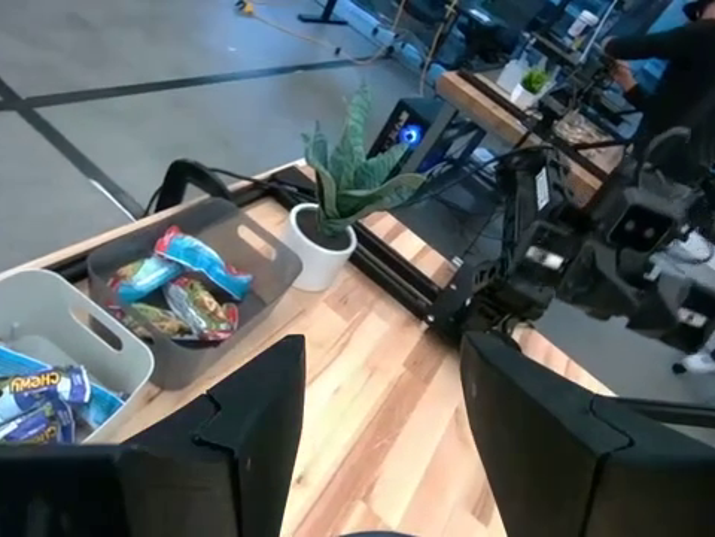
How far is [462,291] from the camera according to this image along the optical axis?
760 mm

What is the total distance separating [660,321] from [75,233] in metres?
1.695

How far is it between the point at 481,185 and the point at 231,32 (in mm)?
2083

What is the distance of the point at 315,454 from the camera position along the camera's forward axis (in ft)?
1.578

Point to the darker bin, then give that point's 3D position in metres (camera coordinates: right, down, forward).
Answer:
(253,284), at (-0.128, 0.019, 0.591)

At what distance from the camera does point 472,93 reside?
6.069ft

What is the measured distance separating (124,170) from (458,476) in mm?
1835

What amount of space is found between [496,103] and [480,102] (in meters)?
0.108

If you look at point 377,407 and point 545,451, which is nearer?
point 545,451

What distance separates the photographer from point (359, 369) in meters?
0.590

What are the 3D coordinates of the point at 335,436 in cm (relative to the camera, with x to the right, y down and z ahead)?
(-2.3, 17.7, 50.7)

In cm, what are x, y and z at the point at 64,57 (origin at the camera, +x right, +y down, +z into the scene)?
(-140.5, -101.1, 226.0)

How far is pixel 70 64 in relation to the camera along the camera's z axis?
2247 millimetres

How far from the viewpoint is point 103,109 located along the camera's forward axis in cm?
212.4

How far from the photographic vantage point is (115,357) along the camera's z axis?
401mm

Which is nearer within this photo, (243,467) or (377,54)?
(243,467)

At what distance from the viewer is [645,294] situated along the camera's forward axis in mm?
419

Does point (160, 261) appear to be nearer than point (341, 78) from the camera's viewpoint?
Yes
